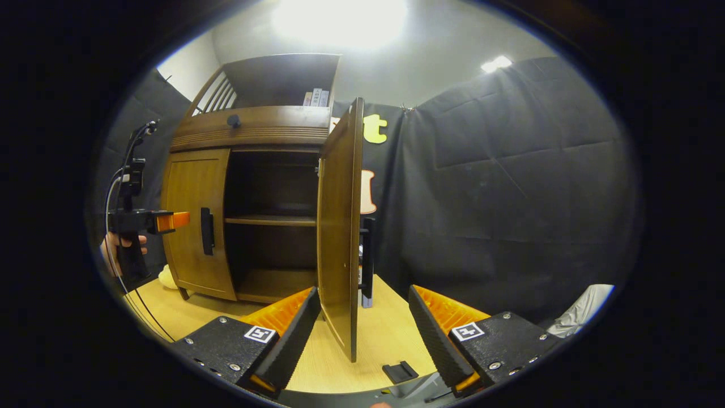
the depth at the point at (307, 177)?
The point at (307, 177) sits about 75.7cm away.

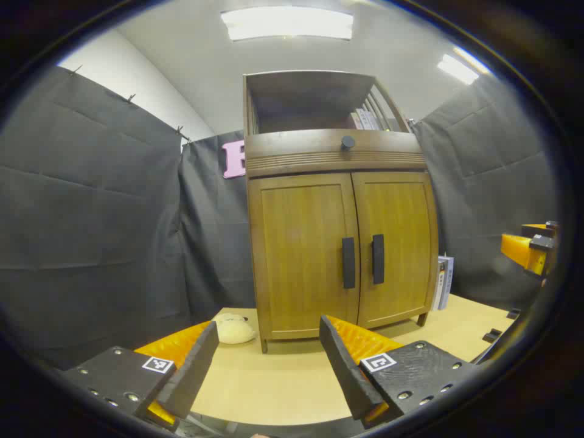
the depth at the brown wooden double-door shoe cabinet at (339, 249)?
The brown wooden double-door shoe cabinet at (339, 249) sits about 43.1cm away.

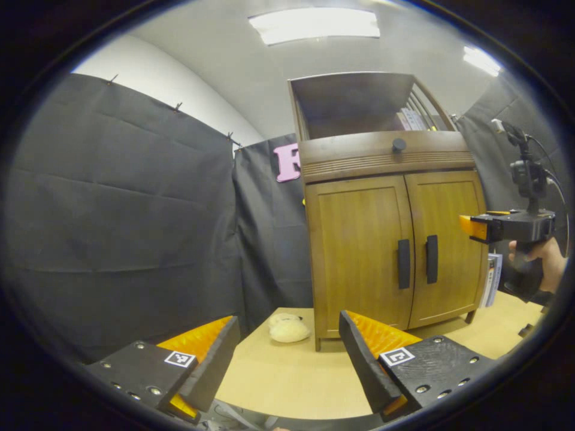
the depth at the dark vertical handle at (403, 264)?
The dark vertical handle at (403, 264) sits about 36.5cm away.

